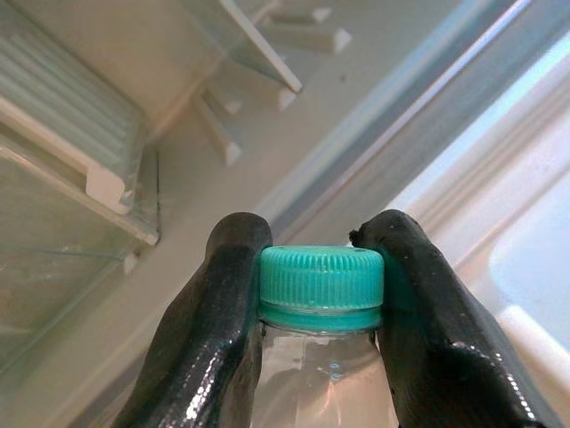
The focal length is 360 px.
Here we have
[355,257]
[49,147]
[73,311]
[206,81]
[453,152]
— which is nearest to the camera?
[355,257]

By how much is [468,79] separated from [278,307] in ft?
0.47

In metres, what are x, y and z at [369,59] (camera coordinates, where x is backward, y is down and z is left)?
(-0.217, -0.089, -0.051)

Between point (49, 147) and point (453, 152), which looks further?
point (49, 147)

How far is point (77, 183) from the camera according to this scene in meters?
0.25

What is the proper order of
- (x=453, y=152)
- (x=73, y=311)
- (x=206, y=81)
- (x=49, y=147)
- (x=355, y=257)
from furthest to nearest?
(x=206, y=81), (x=73, y=311), (x=49, y=147), (x=453, y=152), (x=355, y=257)

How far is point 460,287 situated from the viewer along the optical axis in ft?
0.21

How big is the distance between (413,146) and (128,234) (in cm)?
21.8

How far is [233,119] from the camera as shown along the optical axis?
30.7 centimetres

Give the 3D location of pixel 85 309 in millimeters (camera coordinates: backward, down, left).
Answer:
(-291, 82, 160)

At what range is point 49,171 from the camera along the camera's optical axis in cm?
24.3

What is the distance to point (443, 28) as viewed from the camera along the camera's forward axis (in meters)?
0.19

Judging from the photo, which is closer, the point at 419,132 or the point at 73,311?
the point at 419,132

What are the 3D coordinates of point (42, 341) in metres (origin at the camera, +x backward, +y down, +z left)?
(-0.308, 0.114, 0.206)

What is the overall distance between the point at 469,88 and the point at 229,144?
17.8 centimetres

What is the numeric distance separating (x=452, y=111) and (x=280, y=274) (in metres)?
0.13

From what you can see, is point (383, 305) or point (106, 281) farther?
point (106, 281)

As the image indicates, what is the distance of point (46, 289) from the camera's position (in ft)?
0.96

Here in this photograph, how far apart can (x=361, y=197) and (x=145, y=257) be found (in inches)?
7.14

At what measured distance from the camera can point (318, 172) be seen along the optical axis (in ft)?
0.66

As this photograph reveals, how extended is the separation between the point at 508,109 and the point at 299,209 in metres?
0.10

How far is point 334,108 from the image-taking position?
21.6 centimetres

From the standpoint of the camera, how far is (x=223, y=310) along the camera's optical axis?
0.200 feet
